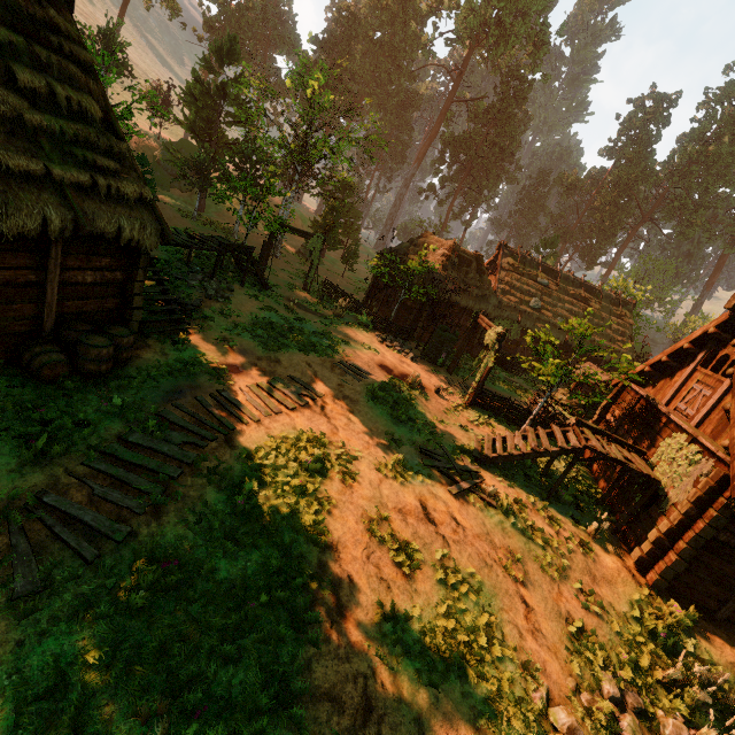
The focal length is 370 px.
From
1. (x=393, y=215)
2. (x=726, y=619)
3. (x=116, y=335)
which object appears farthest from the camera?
(x=393, y=215)

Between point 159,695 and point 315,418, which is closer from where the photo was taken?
point 159,695

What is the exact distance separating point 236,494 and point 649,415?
14.1 meters

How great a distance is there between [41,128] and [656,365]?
19.7 m

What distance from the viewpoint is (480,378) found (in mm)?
16219

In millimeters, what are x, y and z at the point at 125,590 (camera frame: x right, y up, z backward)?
(-3286, -3037, -4996)

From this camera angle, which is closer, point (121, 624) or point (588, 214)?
point (121, 624)

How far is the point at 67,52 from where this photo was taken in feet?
26.7

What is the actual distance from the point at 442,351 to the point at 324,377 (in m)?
9.01

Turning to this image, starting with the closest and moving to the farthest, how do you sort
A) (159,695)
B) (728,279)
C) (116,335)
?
(159,695) < (116,335) < (728,279)

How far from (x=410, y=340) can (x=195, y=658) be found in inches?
783

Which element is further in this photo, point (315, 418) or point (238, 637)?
point (315, 418)

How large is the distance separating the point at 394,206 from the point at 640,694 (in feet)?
192

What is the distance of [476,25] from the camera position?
41656 mm

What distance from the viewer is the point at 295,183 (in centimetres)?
2820

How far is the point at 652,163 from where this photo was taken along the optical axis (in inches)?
2221

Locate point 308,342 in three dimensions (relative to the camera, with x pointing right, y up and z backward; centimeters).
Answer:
(-250, 104, -1552)

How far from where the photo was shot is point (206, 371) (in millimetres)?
10773

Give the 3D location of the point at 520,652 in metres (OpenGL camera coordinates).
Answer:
(2.95, -5.48, -7.06)

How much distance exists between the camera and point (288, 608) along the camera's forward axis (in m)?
5.85

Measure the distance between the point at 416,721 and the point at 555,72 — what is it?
107504 mm

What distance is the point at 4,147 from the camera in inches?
256

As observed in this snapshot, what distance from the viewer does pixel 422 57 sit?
72.9 metres
